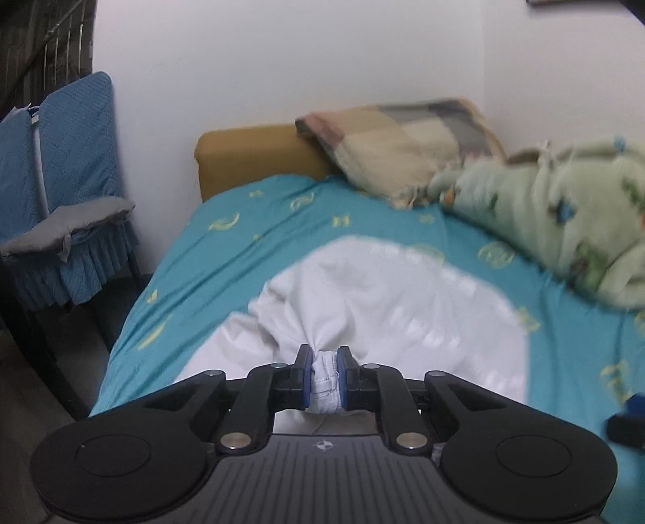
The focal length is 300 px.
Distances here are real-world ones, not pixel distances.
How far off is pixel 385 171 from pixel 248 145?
0.40m

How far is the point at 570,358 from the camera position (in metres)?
0.26

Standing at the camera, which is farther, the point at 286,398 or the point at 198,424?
the point at 286,398

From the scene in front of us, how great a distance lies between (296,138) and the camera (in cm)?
81.3

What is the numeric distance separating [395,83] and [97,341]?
4.780 feet

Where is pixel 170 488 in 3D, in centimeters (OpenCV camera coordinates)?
(-2.8, 3.8, 4.1)

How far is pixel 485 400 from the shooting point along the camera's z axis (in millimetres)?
77

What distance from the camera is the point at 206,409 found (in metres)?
0.07

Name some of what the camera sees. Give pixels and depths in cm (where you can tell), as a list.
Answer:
- teal bed sheet (250, 246): 50.5 cm
- crumpled white garment (383, 298)
- blue padded chair (65, 181)

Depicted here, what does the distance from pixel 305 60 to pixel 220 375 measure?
1069 mm

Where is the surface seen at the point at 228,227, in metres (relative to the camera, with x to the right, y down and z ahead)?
(-0.195, -0.114, 0.594)

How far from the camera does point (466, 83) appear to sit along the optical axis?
96.5 cm

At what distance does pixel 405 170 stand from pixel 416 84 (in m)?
0.51

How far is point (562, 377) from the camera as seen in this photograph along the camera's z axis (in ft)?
0.76

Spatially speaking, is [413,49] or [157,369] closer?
[157,369]

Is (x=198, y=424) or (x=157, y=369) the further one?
(x=157, y=369)

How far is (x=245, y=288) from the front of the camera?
1.275 feet

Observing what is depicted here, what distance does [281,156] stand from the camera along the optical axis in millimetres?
827
